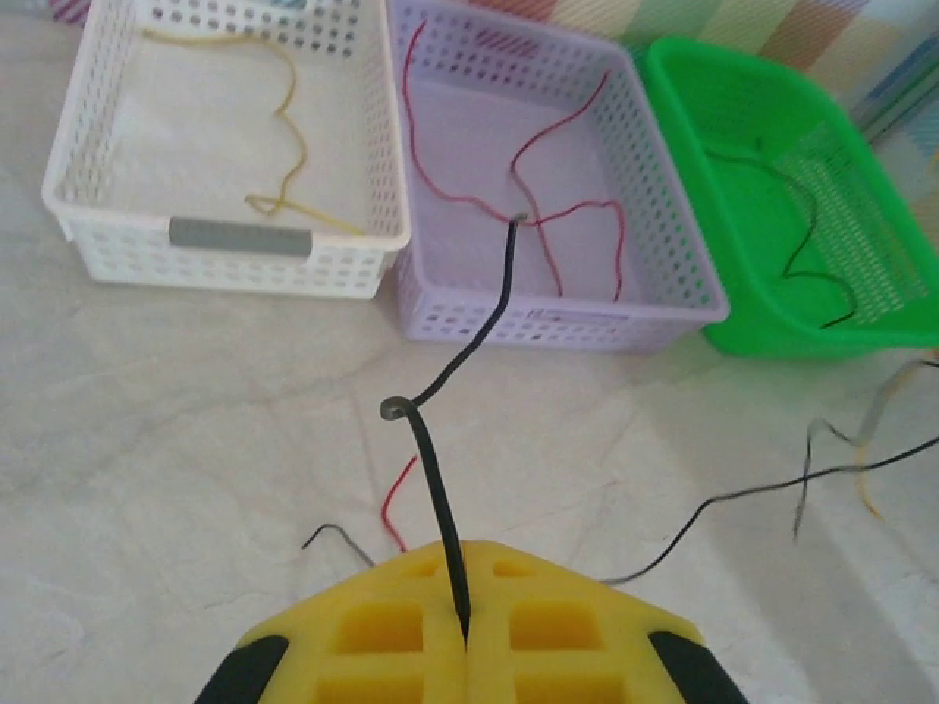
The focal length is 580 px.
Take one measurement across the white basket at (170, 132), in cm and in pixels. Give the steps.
Real size ≈ 21.2 cm
Edge pixels: (53, 148), (401, 148)
Apparent size = 401 - 53 = 348 px
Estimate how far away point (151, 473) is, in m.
0.338
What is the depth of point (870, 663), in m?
0.432
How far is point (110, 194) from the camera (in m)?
0.411
